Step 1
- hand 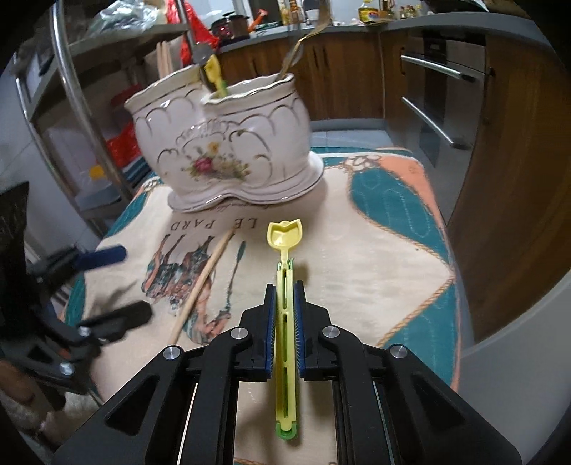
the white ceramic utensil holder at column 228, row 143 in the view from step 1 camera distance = 16 centimetres
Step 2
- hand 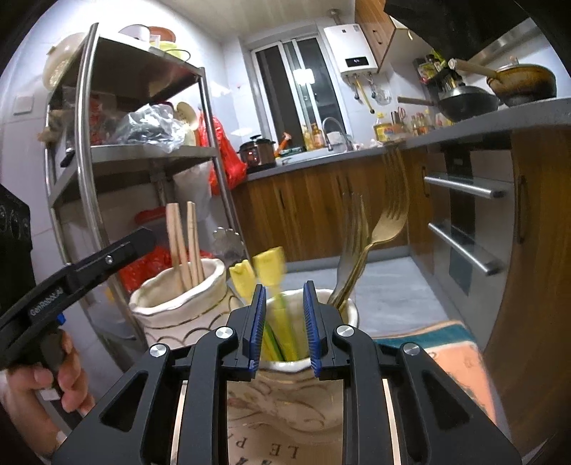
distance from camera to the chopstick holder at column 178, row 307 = 11 centimetres
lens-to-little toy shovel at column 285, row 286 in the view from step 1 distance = 13 centimetres
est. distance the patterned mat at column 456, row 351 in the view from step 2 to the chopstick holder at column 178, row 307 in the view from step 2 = 27 centimetres
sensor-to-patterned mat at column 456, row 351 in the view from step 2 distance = 16 centimetres
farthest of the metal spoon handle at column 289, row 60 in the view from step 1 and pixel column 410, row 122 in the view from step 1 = pixel column 410, row 122 in the view from step 1
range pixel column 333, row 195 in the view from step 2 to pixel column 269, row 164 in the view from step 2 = 56 centimetres
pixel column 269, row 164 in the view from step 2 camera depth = 163 centimetres
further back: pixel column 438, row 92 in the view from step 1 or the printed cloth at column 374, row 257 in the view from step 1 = pixel column 438, row 92 in the view from step 1
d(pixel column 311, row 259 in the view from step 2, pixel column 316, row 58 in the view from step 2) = 198 centimetres
